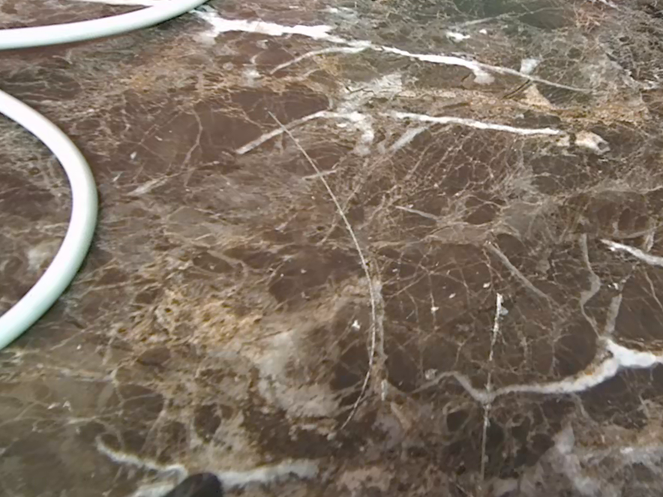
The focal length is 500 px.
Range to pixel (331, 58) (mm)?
255

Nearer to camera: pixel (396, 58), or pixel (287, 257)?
pixel (287, 257)

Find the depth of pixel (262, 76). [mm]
248

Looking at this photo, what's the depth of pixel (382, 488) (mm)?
154

